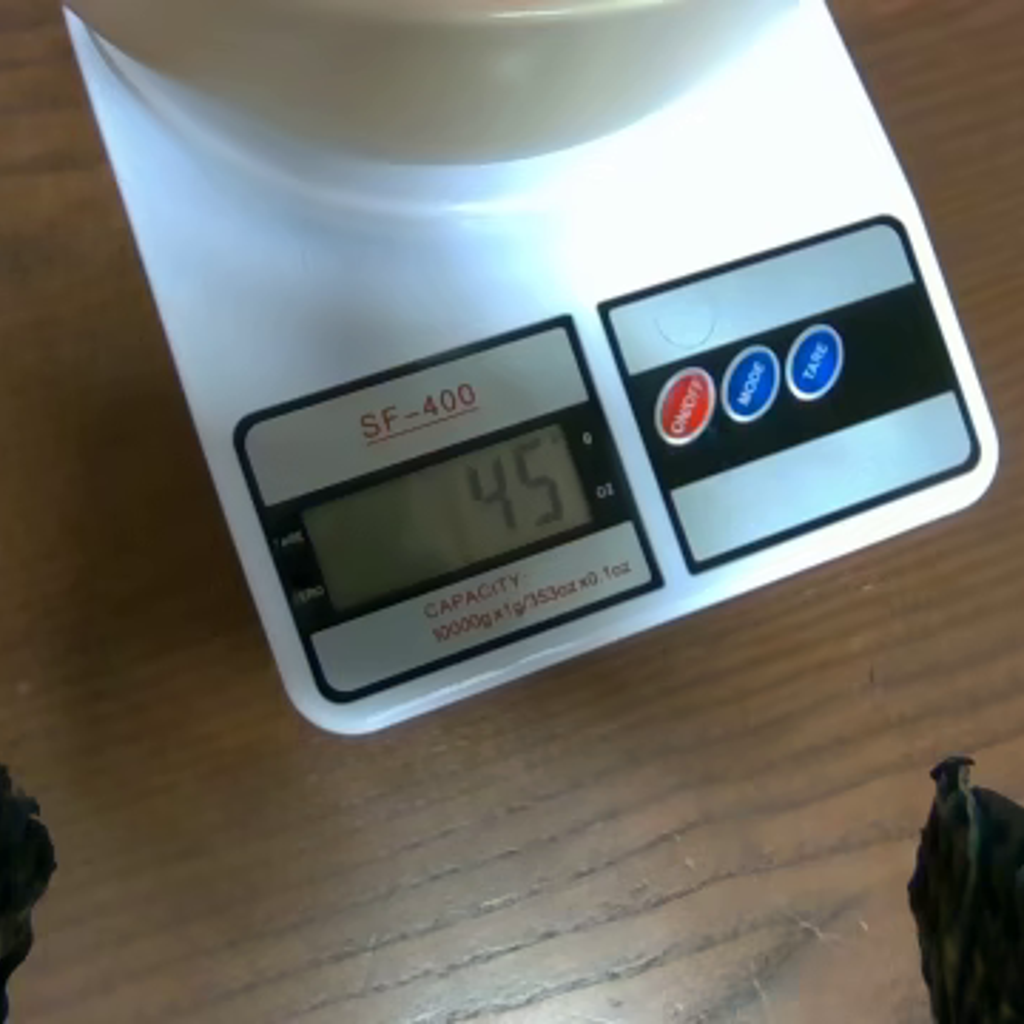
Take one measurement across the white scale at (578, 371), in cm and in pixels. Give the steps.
Physical span ≈ 14.7 cm
Edges: (182, 386), (889, 150)
Apparent span = √((889 − 182)² + (386 − 150)²) = 745 px
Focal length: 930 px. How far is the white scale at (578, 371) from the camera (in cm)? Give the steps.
Depth = focal length × physical span ÷ apparent span = 930 × 14.7 ÷ 745 = 18.4 cm
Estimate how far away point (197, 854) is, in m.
0.174
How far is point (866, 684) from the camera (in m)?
0.192
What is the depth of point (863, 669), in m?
0.192
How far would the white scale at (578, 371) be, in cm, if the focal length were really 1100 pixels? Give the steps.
Depth = focal length × physical span ÷ apparent span = 1100 × 14.7 ÷ 745 = 21.7 cm
